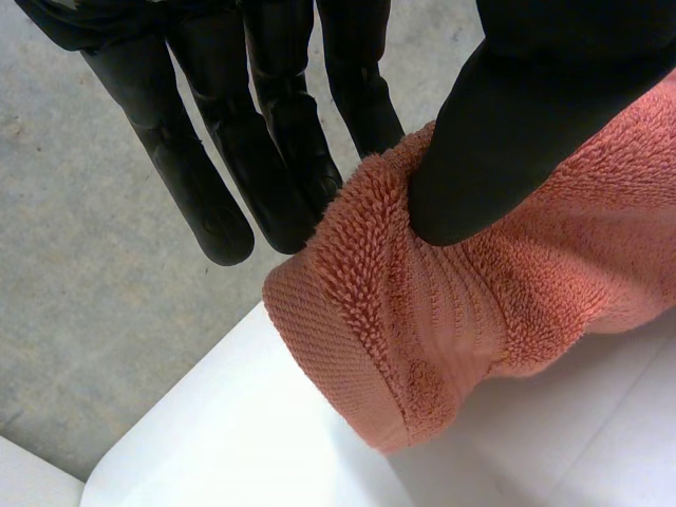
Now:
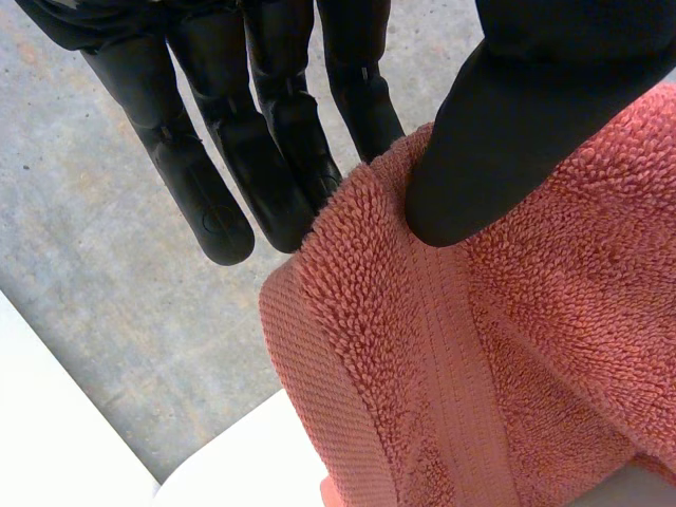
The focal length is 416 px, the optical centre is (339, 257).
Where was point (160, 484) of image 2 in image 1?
[83, 481]
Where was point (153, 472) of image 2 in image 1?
[73, 473]
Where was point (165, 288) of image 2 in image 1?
[47, 302]
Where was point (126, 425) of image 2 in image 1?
[32, 439]
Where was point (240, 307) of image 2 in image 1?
[133, 306]
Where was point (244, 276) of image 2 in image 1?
[131, 275]
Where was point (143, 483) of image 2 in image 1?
[65, 487]
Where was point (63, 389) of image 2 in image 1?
out of view
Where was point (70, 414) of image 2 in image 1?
out of view
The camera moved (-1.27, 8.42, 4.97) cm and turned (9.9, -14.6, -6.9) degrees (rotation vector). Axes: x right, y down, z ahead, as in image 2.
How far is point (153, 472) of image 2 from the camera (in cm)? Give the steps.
Same point in image 1: (73, 473)
Lens distortion: small
Without the rotation = (73, 473) rotated by (-9.9, 14.6, 6.9) degrees = (160, 510)
Disparity in y = 510 − 472 = 38 px
Pixels from centre = 510 − 257 = 253 px
Depth = (focal length × move down − pixels from centre × move ahead) / disparity = (416 × 8.42 − 253 × 4.97) / 38 = (3502.72 − 1257.41) / 38 = 2245.31 / 38 = 59.1 cm
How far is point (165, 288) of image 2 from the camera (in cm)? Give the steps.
Same point in image 1: (47, 302)
Lens distortion: small
Without the rotation = (47, 302) rotated by (-9.9, 14.6, 6.9) degrees = (172, 340)
Disparity in y = 340 − 288 = 52 px
Pixels from centre = 340 − 257 = 83 px
Depth = (focal length × move down − pixels from centre × move ahead) / disparity = (416 × 8.42 − 83 × 4.97) / 52 = (3502.72 − 412.51) / 52 = 3090.21 / 52 = 59.4 cm
